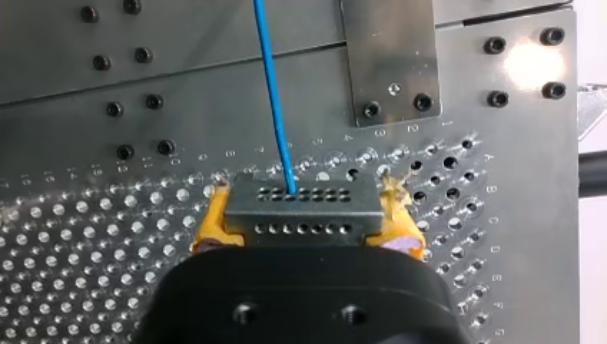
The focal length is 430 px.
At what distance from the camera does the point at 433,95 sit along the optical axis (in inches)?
10.22

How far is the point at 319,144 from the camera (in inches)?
11.07

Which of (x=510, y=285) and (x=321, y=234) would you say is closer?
(x=321, y=234)

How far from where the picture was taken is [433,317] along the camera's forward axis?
0.07 meters

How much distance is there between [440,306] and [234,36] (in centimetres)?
23.5

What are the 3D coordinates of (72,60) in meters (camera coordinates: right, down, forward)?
(-0.157, -0.083, 0.293)

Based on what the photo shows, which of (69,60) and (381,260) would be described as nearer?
(381,260)

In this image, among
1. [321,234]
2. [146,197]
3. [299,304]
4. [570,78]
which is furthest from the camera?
[146,197]

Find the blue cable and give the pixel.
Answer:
[275, 99]

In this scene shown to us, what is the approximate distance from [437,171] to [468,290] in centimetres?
9.3

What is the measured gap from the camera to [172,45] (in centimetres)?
27.9

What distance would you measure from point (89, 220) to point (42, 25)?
0.453 ft

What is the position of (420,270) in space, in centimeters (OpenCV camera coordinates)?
(2.3, 1.7, 8.6)

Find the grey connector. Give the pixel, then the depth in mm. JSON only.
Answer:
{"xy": [299, 209], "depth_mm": 118}

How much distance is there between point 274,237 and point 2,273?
331mm

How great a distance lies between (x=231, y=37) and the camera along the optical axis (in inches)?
10.70

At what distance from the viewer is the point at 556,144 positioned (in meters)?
0.27

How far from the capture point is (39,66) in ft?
0.98

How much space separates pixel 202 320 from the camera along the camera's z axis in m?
0.07
